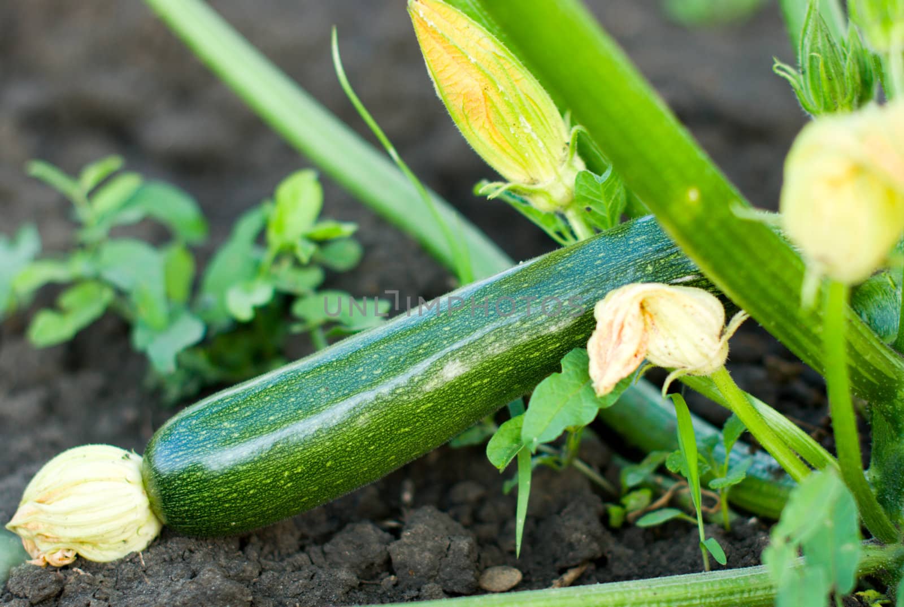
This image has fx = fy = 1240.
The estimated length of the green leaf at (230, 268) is 55 mm.
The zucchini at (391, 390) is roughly 45 mm across.
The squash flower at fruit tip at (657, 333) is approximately 33 mm in width.
